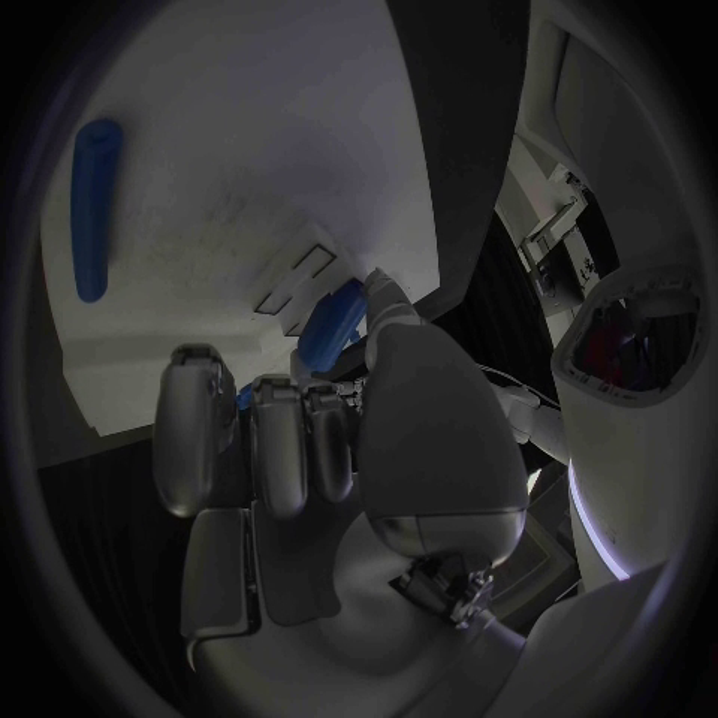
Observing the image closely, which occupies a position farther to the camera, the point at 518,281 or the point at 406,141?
the point at 518,281

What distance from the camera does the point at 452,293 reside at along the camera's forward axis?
1.433 feet

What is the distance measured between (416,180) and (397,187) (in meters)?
0.014

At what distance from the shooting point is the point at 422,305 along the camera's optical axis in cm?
38.4

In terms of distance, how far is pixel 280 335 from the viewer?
0.648 ft

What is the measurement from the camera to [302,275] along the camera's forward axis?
11.2 cm

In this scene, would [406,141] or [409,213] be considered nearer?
[406,141]

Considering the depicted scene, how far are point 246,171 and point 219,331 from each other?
107 mm

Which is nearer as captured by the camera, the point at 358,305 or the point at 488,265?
the point at 358,305

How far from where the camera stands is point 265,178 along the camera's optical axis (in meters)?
0.063

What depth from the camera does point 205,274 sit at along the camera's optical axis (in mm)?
85

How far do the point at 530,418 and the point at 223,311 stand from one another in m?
0.635

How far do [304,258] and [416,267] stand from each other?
14.9 cm

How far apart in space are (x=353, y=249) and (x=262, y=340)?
0.115 meters

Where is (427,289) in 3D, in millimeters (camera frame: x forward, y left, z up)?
(297, -115, 86)

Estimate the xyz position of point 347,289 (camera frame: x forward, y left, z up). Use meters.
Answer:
(0.129, 0.004, 0.036)

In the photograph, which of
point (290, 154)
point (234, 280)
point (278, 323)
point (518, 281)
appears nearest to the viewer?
point (290, 154)

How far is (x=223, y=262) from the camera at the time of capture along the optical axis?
0.087 metres

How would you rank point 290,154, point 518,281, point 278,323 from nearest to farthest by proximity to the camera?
point 290,154 < point 278,323 < point 518,281

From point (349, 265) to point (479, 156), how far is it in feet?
0.365

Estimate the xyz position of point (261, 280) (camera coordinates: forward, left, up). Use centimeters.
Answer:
(11.2, 5.7, 3.8)

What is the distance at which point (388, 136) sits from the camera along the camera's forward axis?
69 mm

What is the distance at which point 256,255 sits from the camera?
0.096 m
